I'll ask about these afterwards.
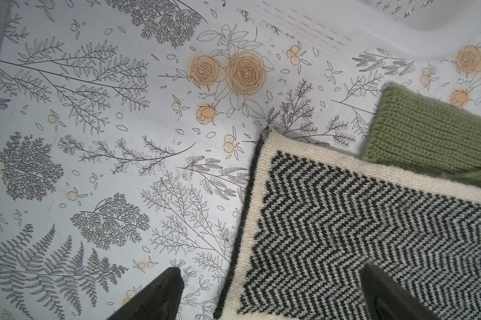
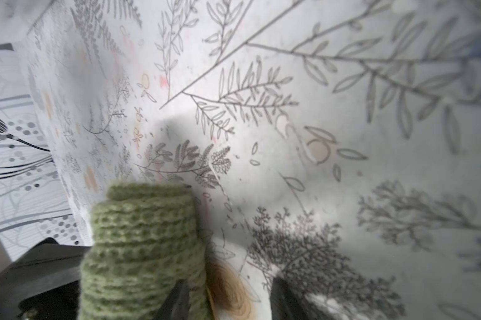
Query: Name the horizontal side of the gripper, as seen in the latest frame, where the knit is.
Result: left
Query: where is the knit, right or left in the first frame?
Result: right
